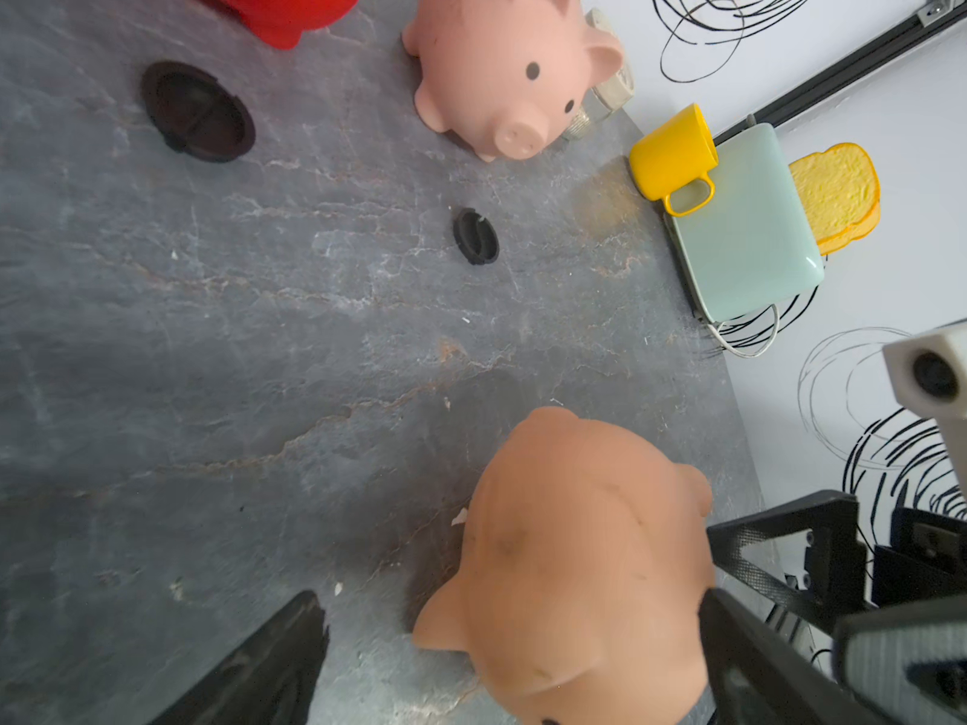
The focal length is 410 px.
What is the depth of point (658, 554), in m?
0.139
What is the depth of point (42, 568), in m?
0.102
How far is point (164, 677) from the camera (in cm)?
11.3
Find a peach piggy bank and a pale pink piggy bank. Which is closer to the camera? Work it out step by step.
Peach piggy bank: pixel (568, 605), depth ≈ 12.6 cm
Pale pink piggy bank: pixel (515, 58), depth ≈ 21.6 cm
Depths: 12.6 < 21.6
Closer: peach piggy bank
